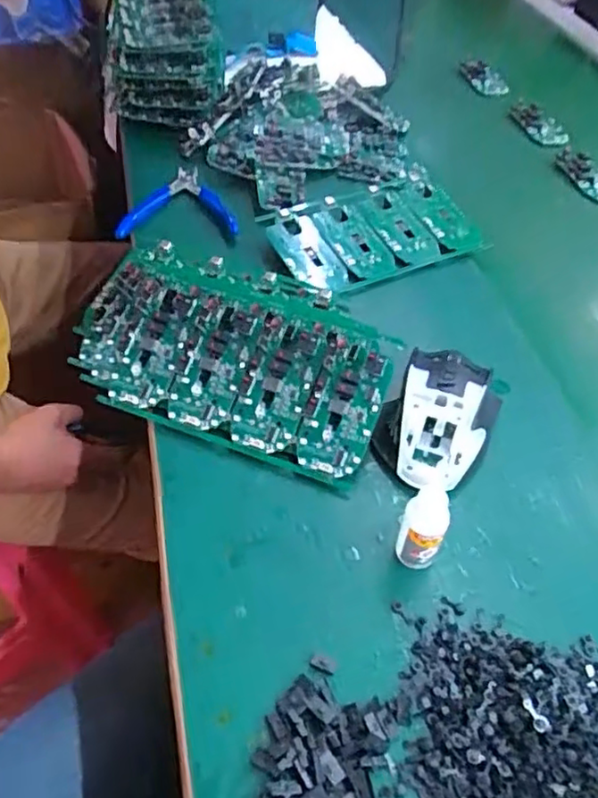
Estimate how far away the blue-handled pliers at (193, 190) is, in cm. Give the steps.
Edges: (114, 231), (238, 234)
Physical span across the view ≈ 12.0 cm
Span in the image = √((238 - 114)² + (234 - 231)²) = 124 px
Focal length ≈ 630 px
Depth = focal length · physical span / span in the image = 630 · 12.0 / 124 = 61.0 cm
